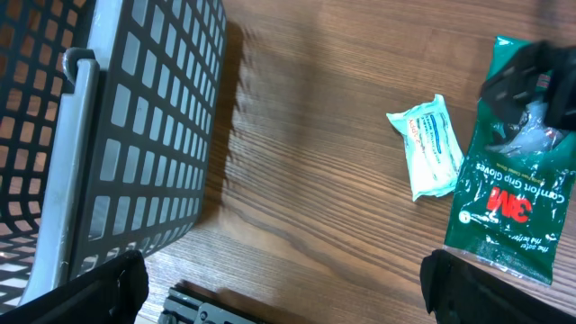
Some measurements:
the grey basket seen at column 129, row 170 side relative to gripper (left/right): left
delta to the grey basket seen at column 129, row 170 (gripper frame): left: 11.3 cm, down: 2.4 cm, forward: 11.2 cm
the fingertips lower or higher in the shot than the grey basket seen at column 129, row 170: lower
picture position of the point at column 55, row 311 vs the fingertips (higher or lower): lower
